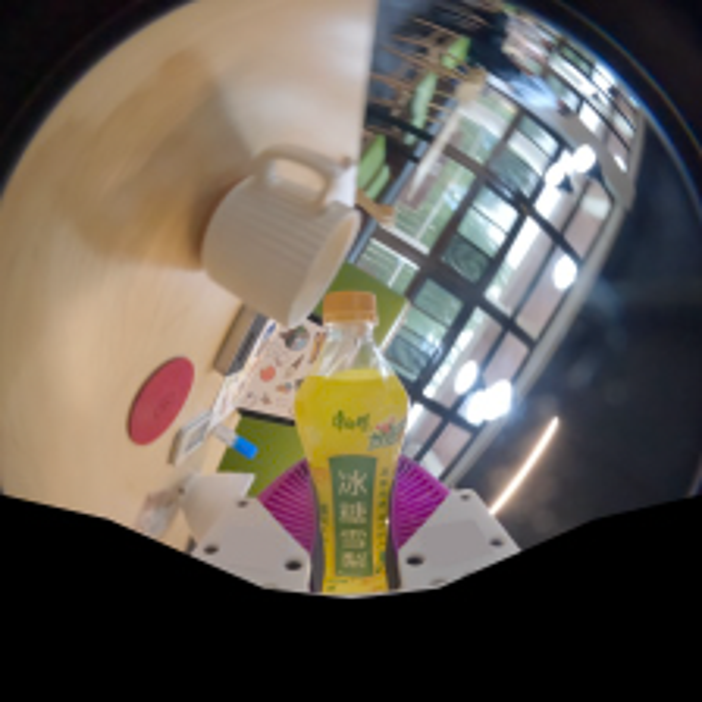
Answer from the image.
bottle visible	1
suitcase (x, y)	suitcase not found
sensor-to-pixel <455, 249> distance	8 feet
